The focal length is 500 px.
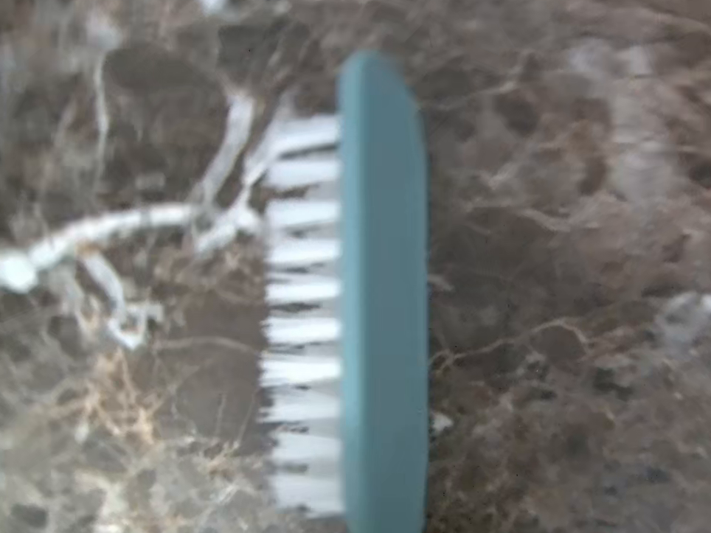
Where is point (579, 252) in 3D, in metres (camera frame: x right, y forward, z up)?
(0.047, 0.099, 0.003)

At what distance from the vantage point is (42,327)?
0.378 feet

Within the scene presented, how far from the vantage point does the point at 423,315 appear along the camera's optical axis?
9.9 centimetres

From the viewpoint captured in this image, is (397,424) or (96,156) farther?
(96,156)

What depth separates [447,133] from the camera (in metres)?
0.108

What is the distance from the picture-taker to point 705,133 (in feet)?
0.322

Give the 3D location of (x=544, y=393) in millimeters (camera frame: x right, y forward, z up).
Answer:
(39, 96, -24)

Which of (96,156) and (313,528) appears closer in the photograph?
(313,528)

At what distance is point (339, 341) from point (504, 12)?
0.244 feet

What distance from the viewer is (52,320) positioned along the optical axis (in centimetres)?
11.5

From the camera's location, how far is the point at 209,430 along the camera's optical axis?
0.106m

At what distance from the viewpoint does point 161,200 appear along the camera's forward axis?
0.379 feet

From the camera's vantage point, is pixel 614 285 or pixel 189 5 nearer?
pixel 614 285

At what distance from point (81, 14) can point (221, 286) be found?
6.2 cm

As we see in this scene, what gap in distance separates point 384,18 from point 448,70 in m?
0.017

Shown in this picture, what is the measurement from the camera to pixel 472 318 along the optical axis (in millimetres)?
101
